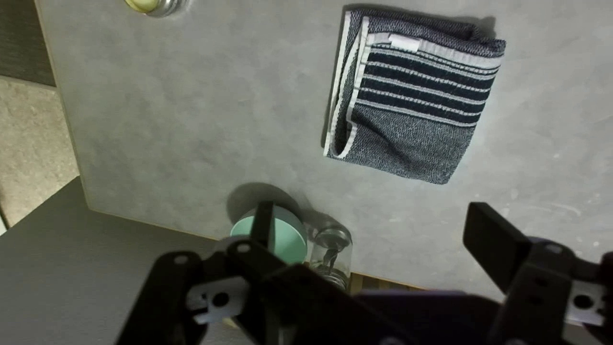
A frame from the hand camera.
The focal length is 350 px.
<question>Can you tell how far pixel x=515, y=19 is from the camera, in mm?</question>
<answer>464 millimeters</answer>
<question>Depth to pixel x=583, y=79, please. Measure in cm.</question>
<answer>48.8 centimeters</answer>
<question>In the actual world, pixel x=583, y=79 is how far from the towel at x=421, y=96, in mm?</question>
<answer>221 millimeters</answer>
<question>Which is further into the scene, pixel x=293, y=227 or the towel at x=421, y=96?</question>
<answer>Pixel x=293, y=227</answer>
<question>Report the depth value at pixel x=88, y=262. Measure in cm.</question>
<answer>78.7 centimeters</answer>
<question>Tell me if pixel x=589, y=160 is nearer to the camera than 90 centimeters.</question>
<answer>Yes</answer>
